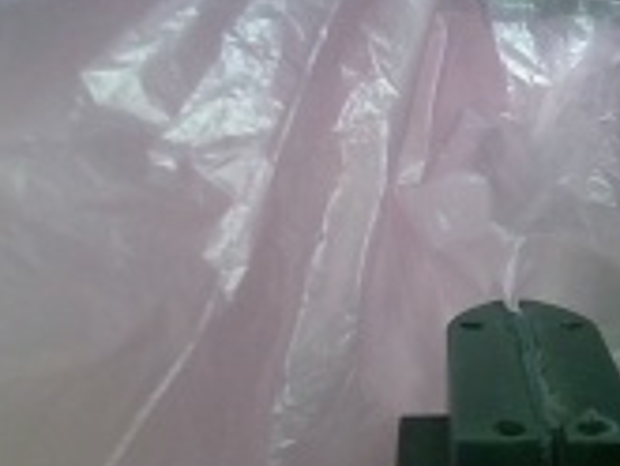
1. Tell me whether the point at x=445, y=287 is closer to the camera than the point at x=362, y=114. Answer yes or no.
Yes.
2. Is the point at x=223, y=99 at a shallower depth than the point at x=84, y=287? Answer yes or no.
No.
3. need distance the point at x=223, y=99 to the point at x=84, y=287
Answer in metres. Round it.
Straight line: 0.05 m.
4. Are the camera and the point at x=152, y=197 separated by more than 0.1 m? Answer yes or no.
Yes.
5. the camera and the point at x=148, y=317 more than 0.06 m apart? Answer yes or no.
Yes.
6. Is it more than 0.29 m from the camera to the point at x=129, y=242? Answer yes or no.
No.
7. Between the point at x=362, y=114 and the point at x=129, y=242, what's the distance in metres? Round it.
Approximately 0.05 m.
